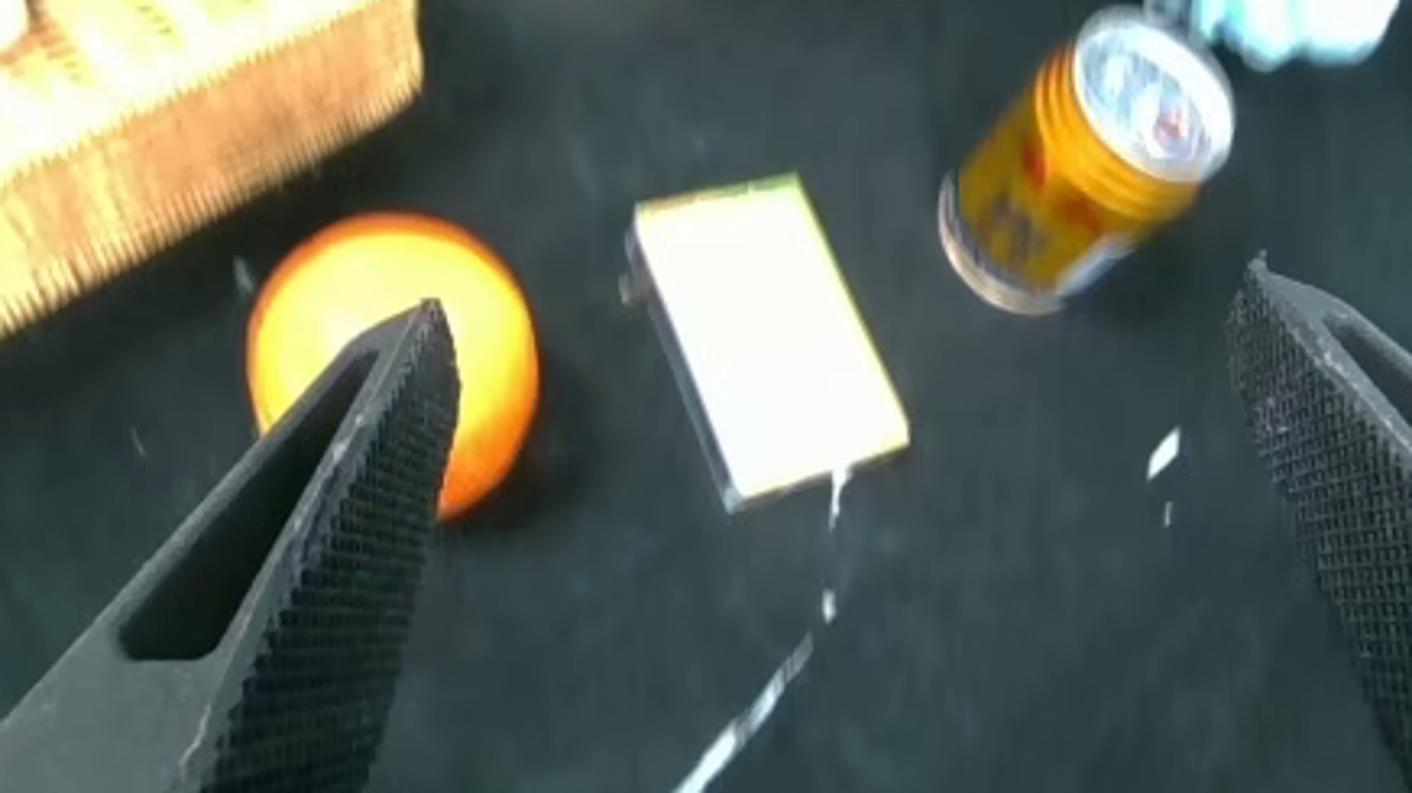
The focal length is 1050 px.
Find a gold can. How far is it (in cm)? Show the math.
Position in the image: (1089, 166)
Edges: (969, 282), (1200, 51)
Size in the image = sqrt((1200 - 969)^2 + (282 - 51)^2) = 327 px
Actual size ≈ 11.0 cm
Distance from the camera = focal length * actual size / size in the image = 1050 * 11.0 / 327 = 35.3 cm
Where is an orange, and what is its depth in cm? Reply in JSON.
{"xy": [393, 260], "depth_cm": 25.7}
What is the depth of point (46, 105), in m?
0.306
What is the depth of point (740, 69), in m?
0.401
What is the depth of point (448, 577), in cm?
29.3
